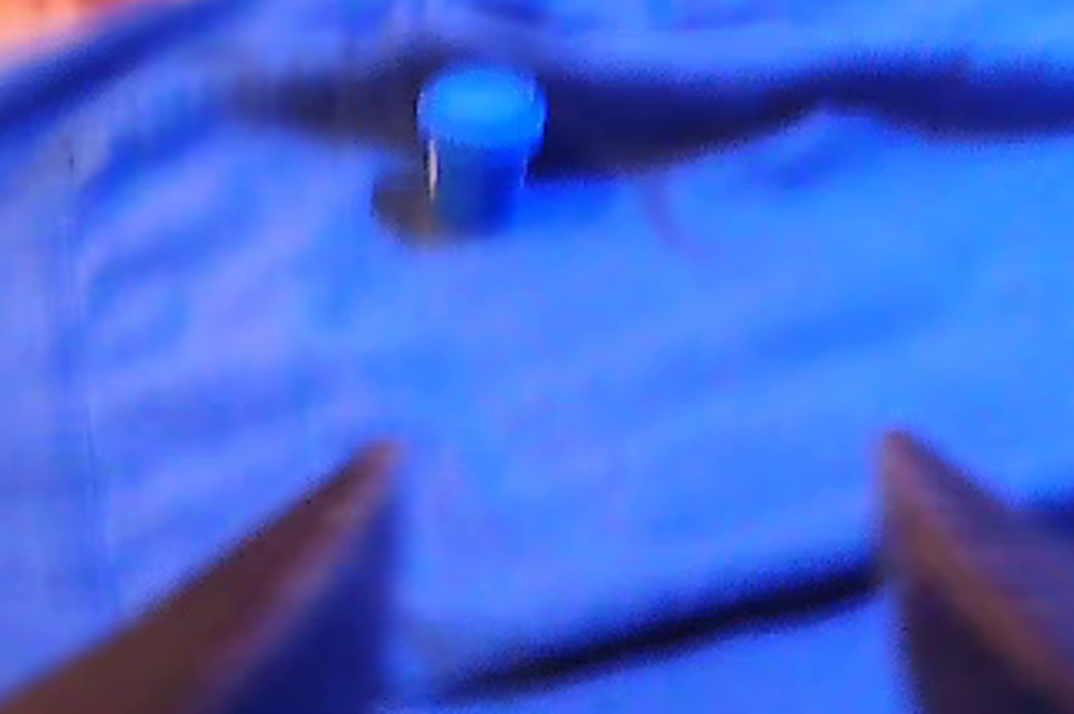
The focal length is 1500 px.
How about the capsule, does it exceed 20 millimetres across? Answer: Yes.
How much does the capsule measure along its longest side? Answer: Around 49 millimetres.
